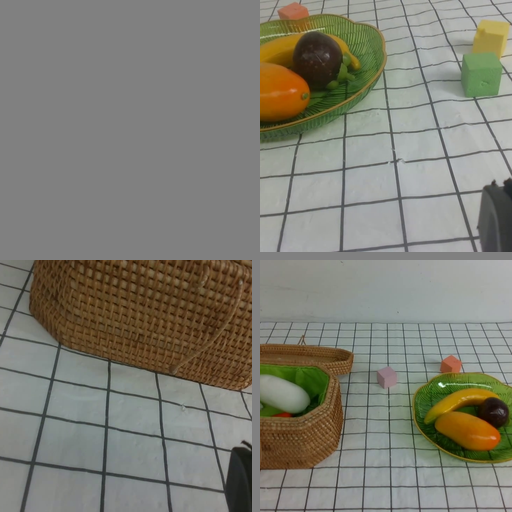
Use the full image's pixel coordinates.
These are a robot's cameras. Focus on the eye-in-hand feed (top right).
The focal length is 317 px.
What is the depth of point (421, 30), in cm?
47.4
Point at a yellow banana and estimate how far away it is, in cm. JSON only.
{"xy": [266, 52], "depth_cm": 38.8}
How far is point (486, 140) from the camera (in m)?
0.295
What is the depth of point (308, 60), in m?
0.349
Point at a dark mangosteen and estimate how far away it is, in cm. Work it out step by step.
Position in the image: (317, 59)
Edges: (298, 41), (337, 77)
Span in the image = √((337 - 298)² + (77 - 41)²) = 53 px
Physical span ≈ 5.8 cm
Depth = focal length · physical span / span in the image = 317 · 5.8 / 53 = 34.7 cm
